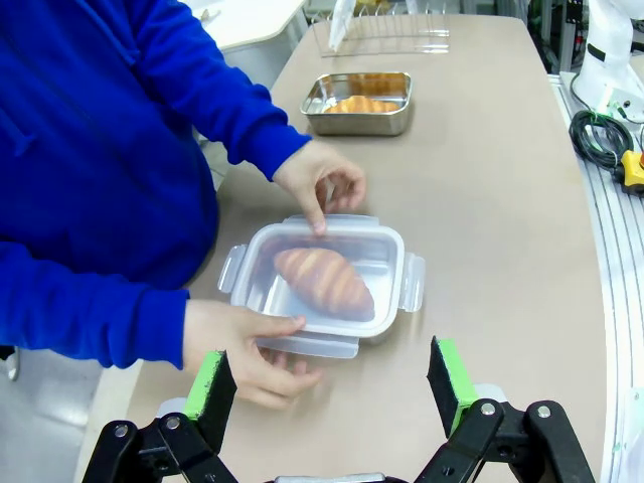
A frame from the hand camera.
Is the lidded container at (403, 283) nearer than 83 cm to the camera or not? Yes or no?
Yes
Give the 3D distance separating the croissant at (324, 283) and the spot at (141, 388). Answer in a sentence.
The Euclidean distance from the croissant at (324, 283) to the spot at (141, 388) measures 30.6 cm.
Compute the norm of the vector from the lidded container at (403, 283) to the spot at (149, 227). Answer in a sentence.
The vector from the lidded container at (403, 283) to the spot at (149, 227) has a length of 33.1 cm.
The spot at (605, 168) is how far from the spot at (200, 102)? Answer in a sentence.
The spot at (200, 102) and the spot at (605, 168) are 75.2 cm apart.
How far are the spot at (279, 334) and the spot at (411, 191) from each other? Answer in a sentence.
The segment joining the spot at (279, 334) and the spot at (411, 191) has a length of 28.8 cm.
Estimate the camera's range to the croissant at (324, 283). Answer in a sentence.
The distance between the camera and the croissant at (324, 283) comes out to 39.0 cm.
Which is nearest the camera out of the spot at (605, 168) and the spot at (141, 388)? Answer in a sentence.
Between the spot at (141, 388) and the spot at (605, 168), the nearer to the camera turns out to be the spot at (141, 388).
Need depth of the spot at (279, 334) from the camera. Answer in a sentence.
From the viewpoint of this photo, the spot at (279, 334) is 34.5 cm away.
